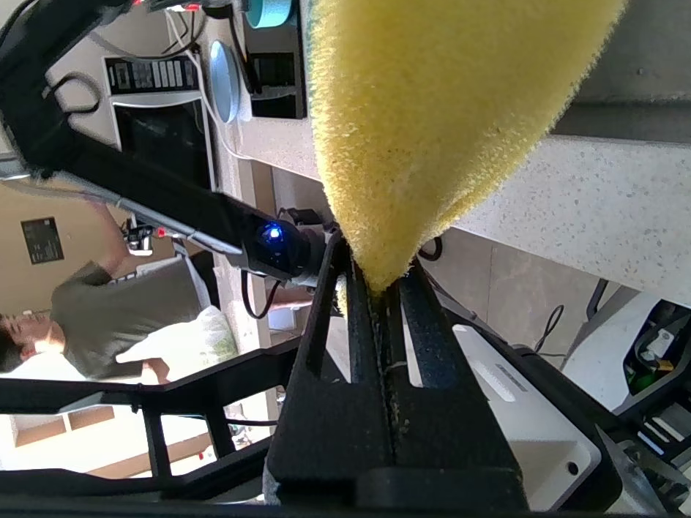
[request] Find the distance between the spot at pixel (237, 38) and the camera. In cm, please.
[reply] 105.9 cm
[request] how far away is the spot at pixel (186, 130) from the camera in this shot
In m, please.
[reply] 1.463 m
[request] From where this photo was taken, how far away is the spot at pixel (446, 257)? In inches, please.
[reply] 74.6 in
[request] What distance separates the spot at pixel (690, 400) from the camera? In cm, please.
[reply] 87.9 cm
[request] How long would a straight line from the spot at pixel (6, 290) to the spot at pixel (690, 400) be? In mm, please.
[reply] 3592 mm
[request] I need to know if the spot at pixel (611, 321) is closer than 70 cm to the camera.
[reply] no
